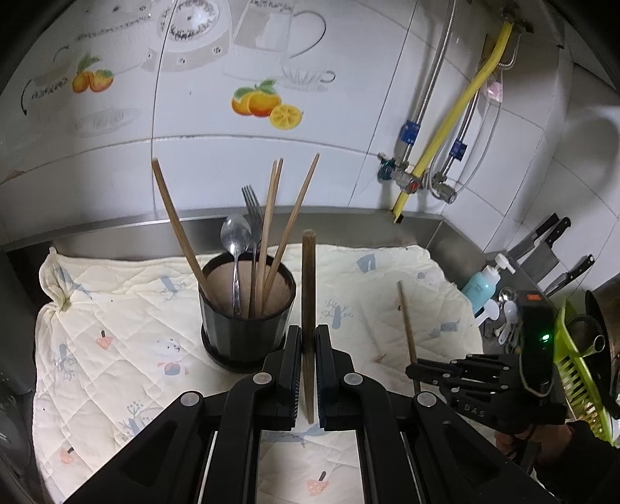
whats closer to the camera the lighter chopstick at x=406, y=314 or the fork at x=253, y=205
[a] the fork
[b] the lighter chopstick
a
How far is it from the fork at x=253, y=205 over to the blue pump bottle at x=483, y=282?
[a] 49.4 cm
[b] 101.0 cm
a
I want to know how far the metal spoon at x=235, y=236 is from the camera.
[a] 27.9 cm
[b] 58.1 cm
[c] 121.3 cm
a
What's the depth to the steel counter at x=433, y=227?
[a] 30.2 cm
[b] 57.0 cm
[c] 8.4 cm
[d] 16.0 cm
b
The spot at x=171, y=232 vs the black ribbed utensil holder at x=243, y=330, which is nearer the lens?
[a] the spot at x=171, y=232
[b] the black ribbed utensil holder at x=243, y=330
b
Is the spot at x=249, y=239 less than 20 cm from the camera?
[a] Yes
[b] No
b
